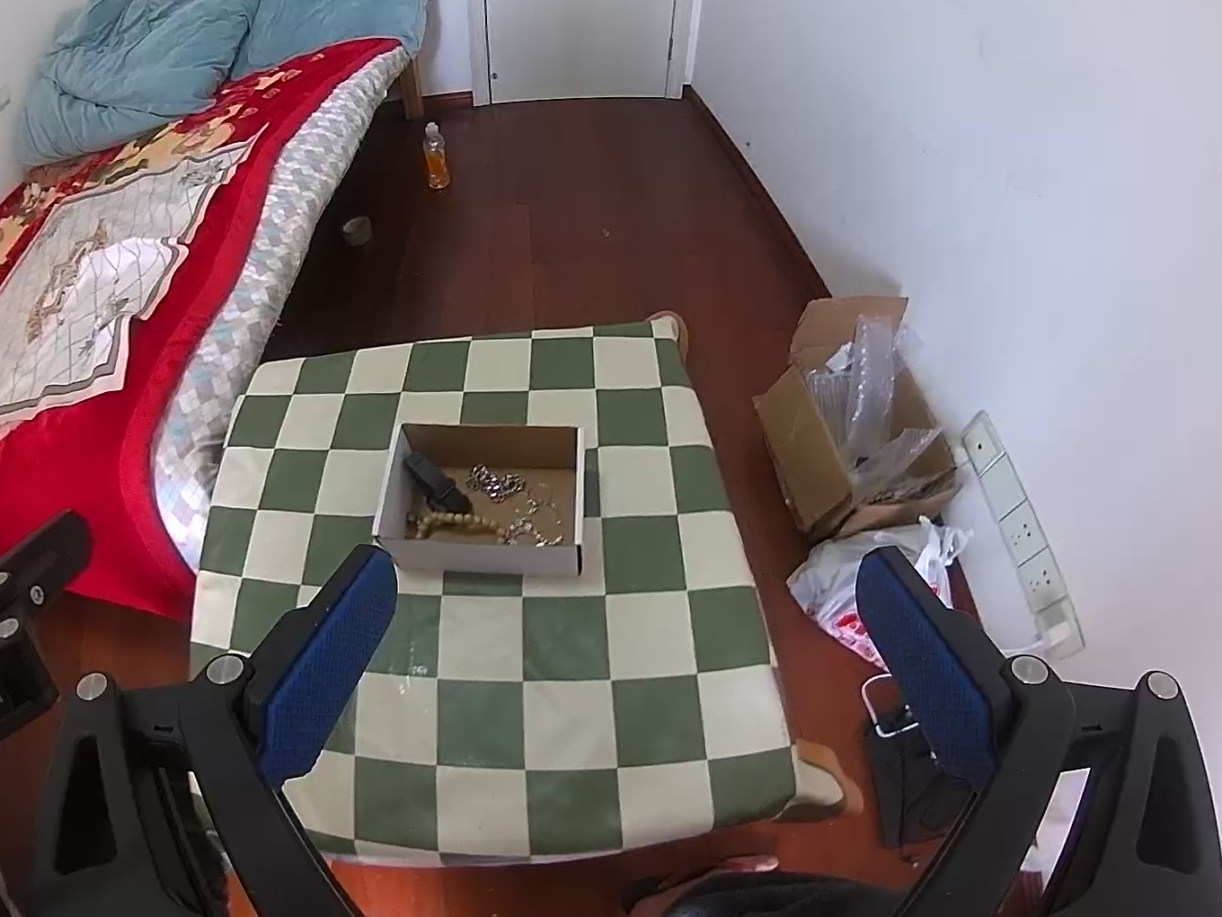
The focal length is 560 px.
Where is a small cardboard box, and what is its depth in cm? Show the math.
Location: (546, 456)
Opposite edges: (477, 573), (480, 425)
Apparent size = √((480 - 477)² + (573 - 425)²) = 148 px
Real size ≈ 13.8 cm
Depth = focal length · real size / apparent size = 560 · 13.8 / 148 = 52.2 cm
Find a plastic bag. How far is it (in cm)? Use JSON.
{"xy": [826, 582], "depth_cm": 84.1}
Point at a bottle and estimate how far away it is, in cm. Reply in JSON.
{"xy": [437, 164], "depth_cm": 162.7}
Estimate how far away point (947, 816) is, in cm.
61.8
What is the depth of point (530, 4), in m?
1.821
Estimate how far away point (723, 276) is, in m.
1.478
